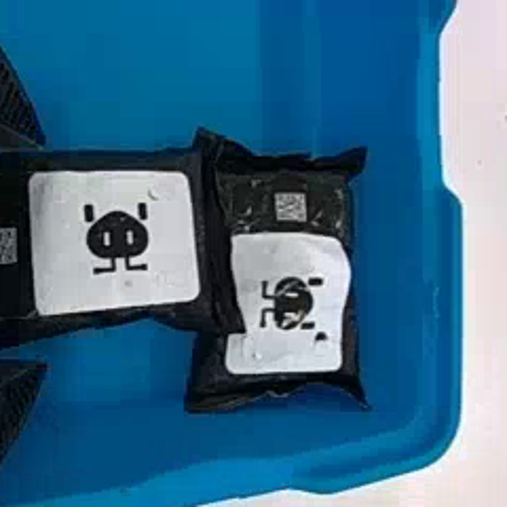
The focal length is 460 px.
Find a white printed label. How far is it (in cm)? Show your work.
Position in the image: (324, 353)
Endpoints: (284, 373), (292, 234)
Size in the image = √((292 - 284)² + (373 - 234)²) = 139 px
Actual size ≈ 6.6 cm
Depth = focal length · actual size / size in the image = 460 · 6.6 / 139 = 21.8 cm
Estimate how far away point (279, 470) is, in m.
0.178
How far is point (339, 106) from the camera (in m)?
0.241
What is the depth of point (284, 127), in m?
0.253
